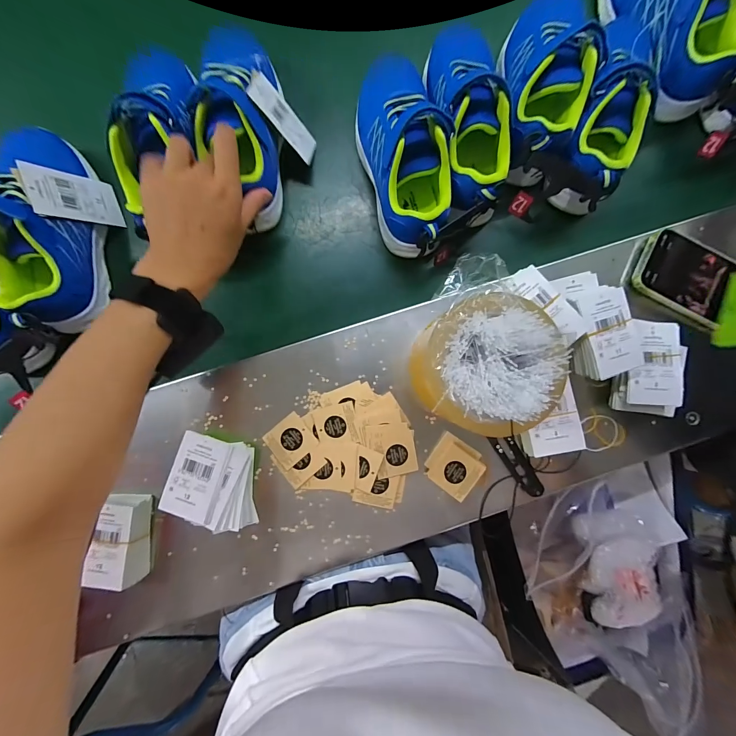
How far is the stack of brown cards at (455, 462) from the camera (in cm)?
34.2
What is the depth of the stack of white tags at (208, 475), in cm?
32.5
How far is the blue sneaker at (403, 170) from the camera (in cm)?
33.3
